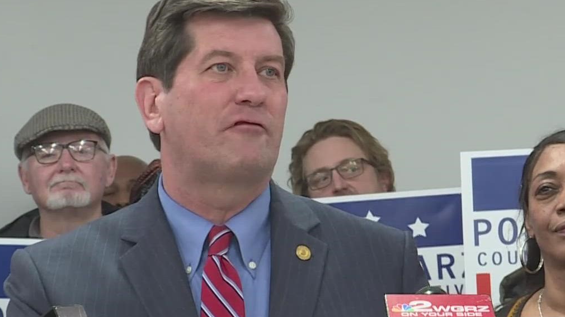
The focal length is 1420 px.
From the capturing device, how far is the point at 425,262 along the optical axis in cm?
486

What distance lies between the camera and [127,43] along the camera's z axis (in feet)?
23.9

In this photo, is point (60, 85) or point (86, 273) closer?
point (86, 273)

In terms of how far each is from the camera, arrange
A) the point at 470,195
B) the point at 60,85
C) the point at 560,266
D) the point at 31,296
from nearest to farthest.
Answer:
the point at 31,296 → the point at 560,266 → the point at 470,195 → the point at 60,85

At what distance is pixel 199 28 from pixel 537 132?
5.09 m

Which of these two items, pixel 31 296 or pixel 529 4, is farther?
pixel 529 4

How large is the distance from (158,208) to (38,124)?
313 centimetres

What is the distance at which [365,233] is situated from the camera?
2564 millimetres

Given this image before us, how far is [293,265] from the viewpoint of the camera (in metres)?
2.45

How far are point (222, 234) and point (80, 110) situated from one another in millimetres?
3172

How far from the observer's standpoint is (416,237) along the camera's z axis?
4902mm

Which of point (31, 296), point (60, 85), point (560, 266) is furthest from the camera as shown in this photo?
point (60, 85)

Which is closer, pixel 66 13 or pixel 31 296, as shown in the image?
pixel 31 296

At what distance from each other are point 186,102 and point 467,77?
5090 mm

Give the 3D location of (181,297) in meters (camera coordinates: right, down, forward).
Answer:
(-0.17, 0.24, 2.41)

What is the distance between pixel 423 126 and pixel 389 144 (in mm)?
199

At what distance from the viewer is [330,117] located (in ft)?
24.3

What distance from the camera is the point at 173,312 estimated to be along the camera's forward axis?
2.39 m

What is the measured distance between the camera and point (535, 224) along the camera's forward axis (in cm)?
388

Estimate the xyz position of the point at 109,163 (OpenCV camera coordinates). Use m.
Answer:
(-0.70, 0.02, 5.69)

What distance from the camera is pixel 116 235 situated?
99.4 inches

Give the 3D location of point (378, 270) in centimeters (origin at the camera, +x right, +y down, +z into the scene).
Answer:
(17, 20, 252)

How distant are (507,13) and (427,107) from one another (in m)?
0.64
